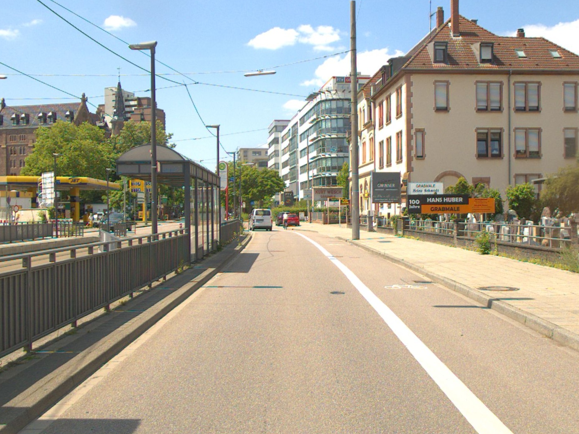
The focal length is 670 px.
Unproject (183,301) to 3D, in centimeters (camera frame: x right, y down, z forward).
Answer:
(-180, 137, 1143)

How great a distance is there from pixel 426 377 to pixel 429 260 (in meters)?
13.2

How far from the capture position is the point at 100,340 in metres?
7.49

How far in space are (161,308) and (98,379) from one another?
3.79 metres

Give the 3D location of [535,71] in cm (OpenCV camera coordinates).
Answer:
(1849, -1043, 4962)

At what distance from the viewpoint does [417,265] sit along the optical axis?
18072 mm

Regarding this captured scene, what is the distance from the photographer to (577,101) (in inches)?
1970

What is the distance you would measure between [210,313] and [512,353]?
179 inches

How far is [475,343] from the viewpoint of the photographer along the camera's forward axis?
7.83 m

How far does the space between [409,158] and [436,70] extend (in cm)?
647

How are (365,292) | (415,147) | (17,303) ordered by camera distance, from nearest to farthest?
(17,303), (365,292), (415,147)

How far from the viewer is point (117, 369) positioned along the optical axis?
21.5 feet

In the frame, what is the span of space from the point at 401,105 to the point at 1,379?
157ft

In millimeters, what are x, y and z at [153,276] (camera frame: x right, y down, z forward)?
(-2544, 1059, 12642)

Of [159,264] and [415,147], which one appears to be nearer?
[159,264]

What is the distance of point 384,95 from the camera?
2243 inches

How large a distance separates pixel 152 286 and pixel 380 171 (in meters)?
38.4

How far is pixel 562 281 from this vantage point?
42.7ft

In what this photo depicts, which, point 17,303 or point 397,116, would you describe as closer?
point 17,303

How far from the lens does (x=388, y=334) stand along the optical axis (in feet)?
27.7

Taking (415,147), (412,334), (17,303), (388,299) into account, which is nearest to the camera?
(17,303)

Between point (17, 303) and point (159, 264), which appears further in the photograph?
point (159, 264)

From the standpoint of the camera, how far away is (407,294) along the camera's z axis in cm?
1239
